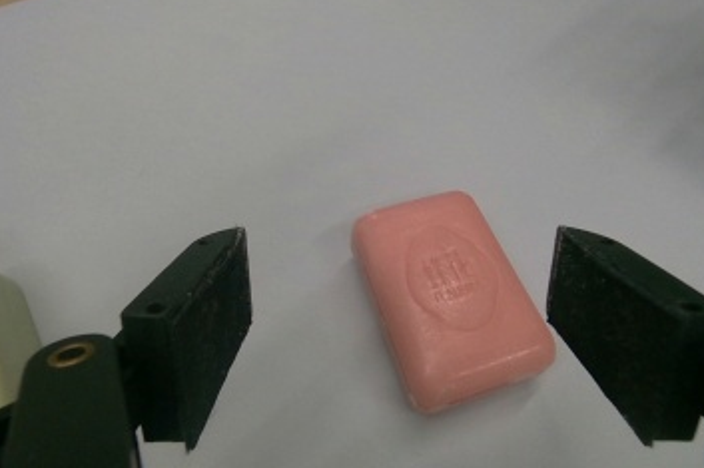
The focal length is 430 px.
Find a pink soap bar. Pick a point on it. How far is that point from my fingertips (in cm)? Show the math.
Where the fingertips would meet: pixel (394, 253), depth: about 11.2 cm
Pink soap bar: pixel (465, 325), depth: about 14.4 cm
Ahead = object depth - fingertip depth = 14.4 - 11.2 = 3.2 cm
Right of the fingertips: about 2.7 cm
Down from the fingertips: about 2.6 cm
Distance = sqrt(ahead^2 + right^2 + down^2) = sqrt(3.2^2 + 2.7^2 + 2.6^2) = 4.9 cm
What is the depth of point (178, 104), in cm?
24.0
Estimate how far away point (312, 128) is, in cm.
23.1
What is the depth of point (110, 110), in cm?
23.6
